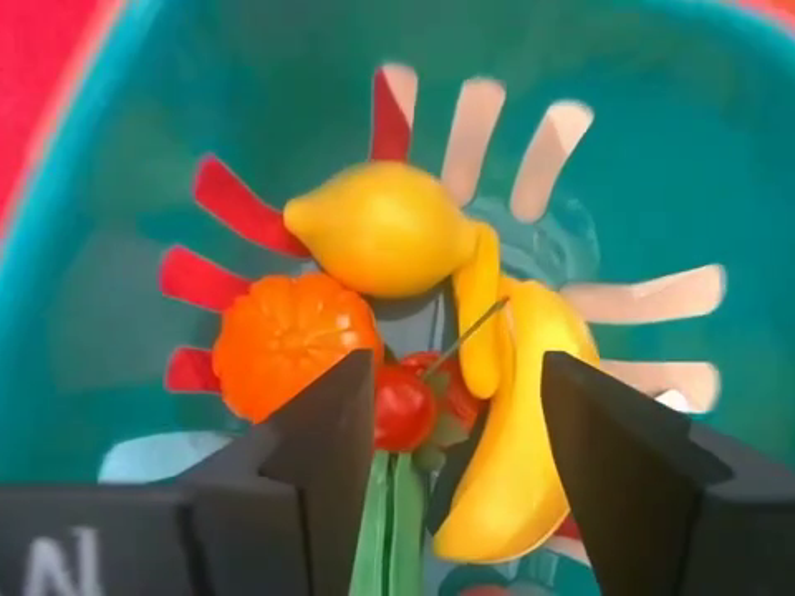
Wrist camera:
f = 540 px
Question: Which should a helper touch first if told to work through the objects from left to right in this photo, the banana near <515, 413> or the lemon near <375, 224>?
Answer: The lemon

Question: Should I tell a person facing the camera to turn to their left from the lemon near <375, 224> to find the banana near <515, 413>?
Answer: Yes

Question: A caption banner slides in from one edge of the photo. From which edge, top or bottom, must it come to cover the lemon near <375, 224> before the banana near <515, 413>?
Answer: Top

